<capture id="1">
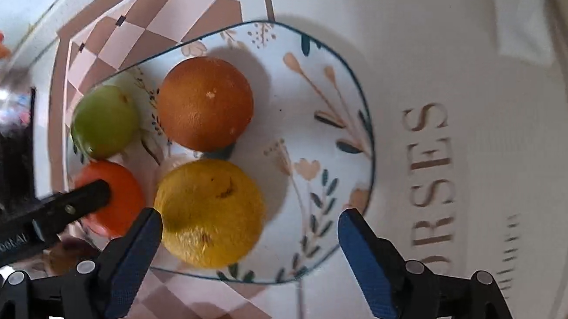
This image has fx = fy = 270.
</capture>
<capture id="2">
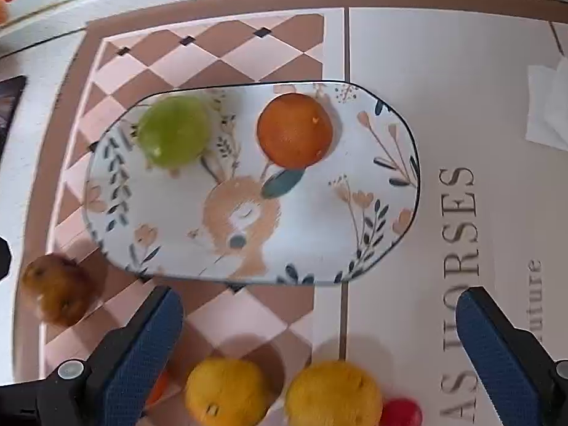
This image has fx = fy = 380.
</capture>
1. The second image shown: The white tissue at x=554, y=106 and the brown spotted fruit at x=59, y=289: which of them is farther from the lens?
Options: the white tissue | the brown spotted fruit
the white tissue
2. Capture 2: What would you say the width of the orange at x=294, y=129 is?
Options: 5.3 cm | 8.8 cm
5.3 cm
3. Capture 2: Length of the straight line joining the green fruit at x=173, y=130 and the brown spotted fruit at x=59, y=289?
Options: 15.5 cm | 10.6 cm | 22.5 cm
15.5 cm
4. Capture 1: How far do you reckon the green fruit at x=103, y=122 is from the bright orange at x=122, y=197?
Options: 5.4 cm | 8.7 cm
5.4 cm
